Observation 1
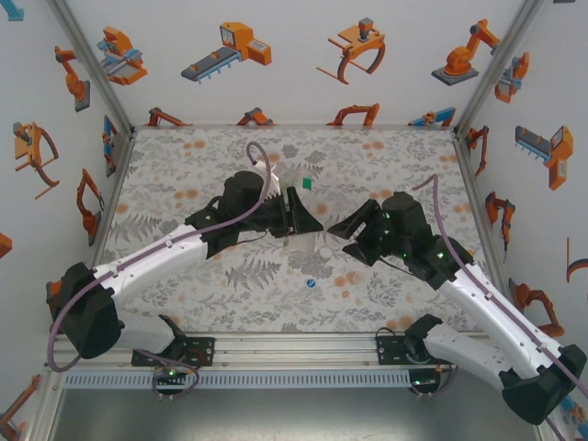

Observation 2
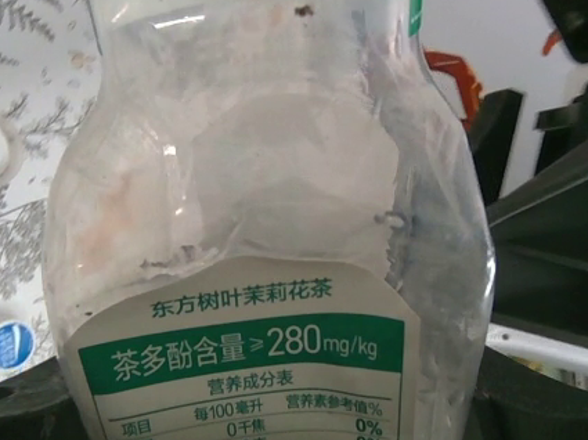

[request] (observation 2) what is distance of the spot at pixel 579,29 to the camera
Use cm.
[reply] 24.0 centimetres
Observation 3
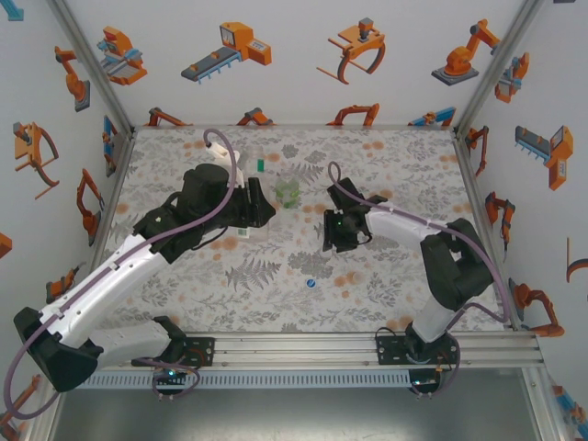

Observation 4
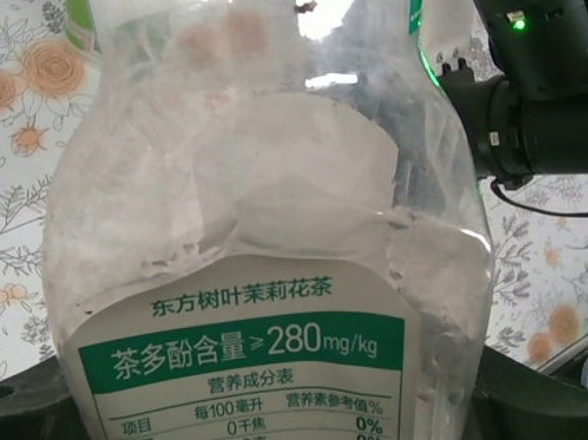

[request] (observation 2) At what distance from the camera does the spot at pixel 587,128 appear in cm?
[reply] 21.3 centimetres
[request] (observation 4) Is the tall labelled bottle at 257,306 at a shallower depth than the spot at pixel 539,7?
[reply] yep
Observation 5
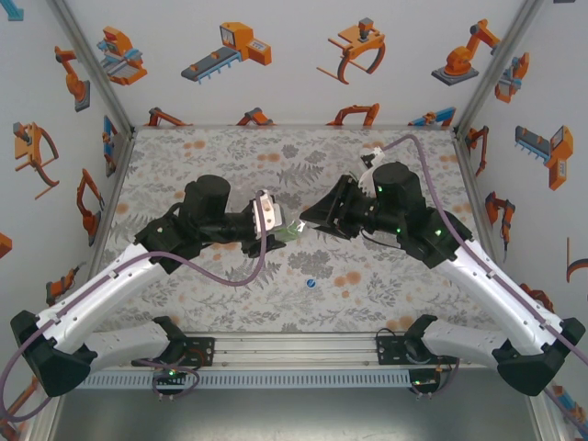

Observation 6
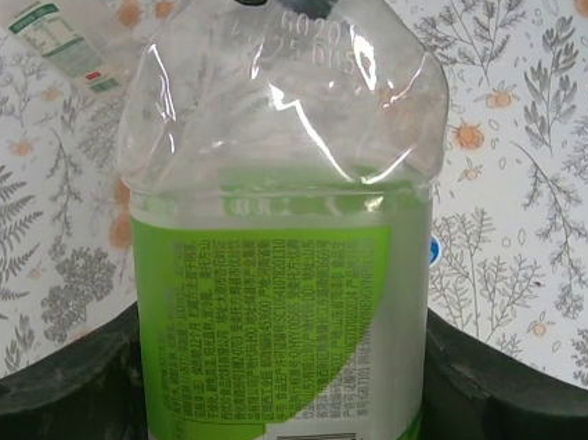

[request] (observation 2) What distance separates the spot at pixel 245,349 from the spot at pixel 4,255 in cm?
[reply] 27.4 centimetres
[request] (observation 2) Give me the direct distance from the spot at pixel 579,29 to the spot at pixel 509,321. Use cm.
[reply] 14.9 centimetres
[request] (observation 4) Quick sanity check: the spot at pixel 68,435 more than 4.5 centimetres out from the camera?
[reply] yep
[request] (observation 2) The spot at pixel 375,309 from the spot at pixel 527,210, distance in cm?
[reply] 11.2 centimetres
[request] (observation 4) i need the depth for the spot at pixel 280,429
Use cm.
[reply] 7.1 centimetres
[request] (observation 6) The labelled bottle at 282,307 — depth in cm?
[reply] 8.1 centimetres
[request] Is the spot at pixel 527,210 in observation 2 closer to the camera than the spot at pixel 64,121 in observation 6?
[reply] yep
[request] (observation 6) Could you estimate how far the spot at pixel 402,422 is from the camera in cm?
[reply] 8.9 centimetres
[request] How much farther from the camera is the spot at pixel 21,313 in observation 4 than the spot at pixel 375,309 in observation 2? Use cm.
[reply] 27.0 centimetres
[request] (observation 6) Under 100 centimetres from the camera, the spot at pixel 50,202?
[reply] yep
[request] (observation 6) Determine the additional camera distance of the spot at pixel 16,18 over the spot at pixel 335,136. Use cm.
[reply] 30.5 centimetres
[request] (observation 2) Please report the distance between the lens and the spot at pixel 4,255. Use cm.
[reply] 29.7 centimetres
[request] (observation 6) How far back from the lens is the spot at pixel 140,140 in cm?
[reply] 8.7 centimetres
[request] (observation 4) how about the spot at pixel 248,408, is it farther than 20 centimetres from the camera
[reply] nope
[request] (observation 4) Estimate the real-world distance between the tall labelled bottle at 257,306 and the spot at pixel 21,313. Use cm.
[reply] 32.7 centimetres
